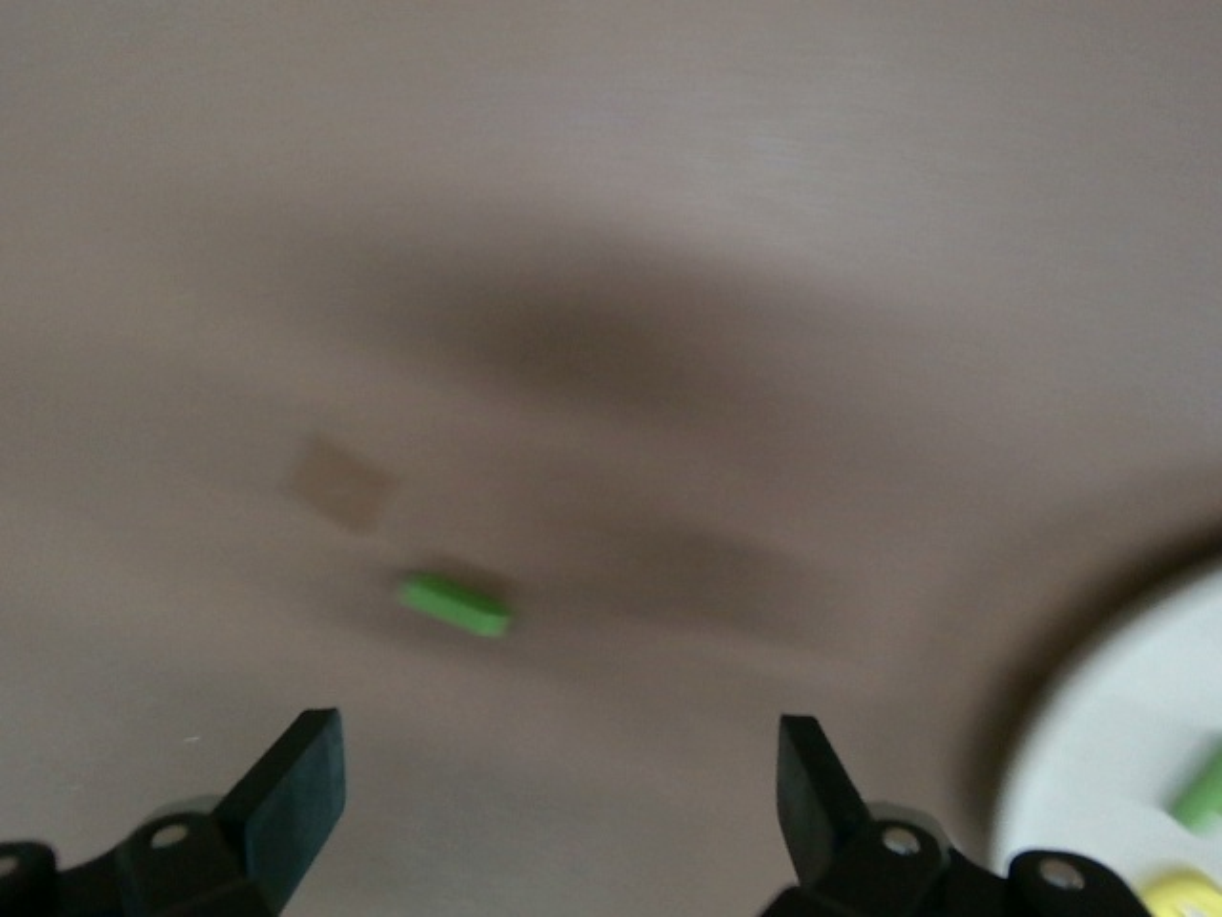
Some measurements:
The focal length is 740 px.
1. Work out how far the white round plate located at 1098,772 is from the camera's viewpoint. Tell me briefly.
Looks like 22.6 centimeters.
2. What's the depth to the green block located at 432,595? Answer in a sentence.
It's roughly 23.1 centimeters from the lens.
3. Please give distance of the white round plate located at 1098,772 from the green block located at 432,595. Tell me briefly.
Somewhere around 21.4 centimeters.
